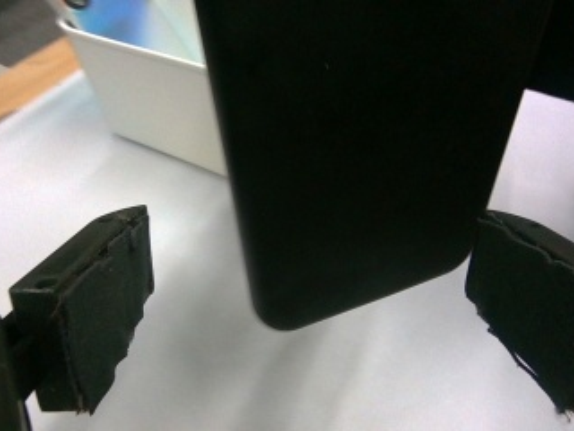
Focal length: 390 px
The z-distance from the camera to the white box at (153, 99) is 26 cm.
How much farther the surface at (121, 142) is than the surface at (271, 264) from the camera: 21 cm.
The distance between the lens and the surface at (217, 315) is 23 cm.
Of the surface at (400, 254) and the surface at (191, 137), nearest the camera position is the surface at (400, 254).
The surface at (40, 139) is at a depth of 31 cm.
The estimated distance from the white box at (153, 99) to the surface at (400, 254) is 21 cm.
